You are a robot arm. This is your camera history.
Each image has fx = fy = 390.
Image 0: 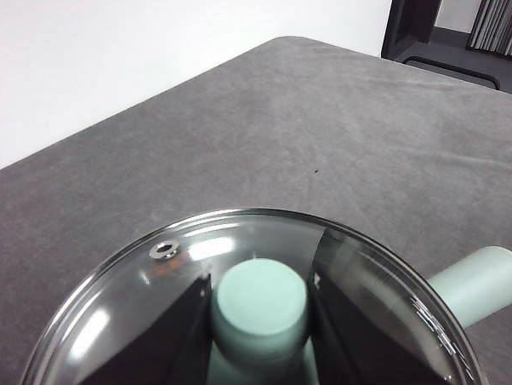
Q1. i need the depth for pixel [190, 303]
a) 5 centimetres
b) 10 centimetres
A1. b)

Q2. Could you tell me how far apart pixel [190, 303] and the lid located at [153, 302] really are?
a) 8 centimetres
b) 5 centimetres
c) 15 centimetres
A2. a)

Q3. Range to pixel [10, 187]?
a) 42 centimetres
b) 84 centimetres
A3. a)

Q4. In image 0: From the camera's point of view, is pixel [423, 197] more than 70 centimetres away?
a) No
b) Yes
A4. a)

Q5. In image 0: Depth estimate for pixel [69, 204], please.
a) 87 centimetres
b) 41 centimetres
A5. b)

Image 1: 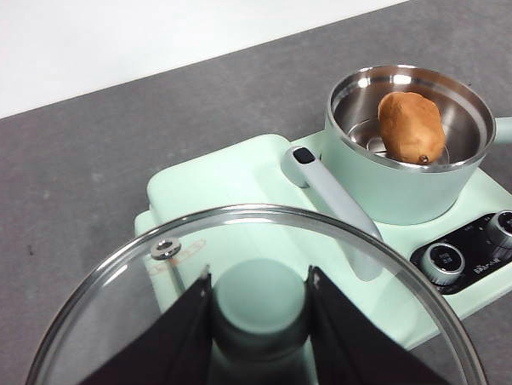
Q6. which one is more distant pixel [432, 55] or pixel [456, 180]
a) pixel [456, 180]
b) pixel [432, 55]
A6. b)

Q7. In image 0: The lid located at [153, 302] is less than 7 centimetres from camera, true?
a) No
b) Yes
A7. a)

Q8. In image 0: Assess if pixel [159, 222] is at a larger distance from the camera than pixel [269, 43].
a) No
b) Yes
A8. a)

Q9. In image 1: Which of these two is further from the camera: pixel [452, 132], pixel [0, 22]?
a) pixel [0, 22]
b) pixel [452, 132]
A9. a)

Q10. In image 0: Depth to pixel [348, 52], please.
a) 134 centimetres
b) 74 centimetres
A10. b)

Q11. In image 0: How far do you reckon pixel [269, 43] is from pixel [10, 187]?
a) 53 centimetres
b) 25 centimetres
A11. a)

